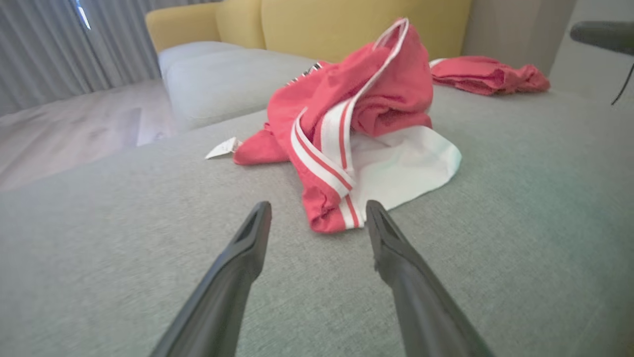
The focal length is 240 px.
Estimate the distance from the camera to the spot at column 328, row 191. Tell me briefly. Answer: Depth: 17 cm.
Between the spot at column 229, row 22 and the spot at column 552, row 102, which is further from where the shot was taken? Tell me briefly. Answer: the spot at column 229, row 22
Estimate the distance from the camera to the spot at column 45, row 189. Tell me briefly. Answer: The depth is 26 cm.
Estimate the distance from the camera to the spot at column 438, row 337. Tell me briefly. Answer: Looks like 6 cm.
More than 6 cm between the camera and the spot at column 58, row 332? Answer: yep
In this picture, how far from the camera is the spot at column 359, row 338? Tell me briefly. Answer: It's roughly 13 cm from the lens.
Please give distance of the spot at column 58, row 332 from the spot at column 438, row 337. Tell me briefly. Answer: Just about 20 cm.
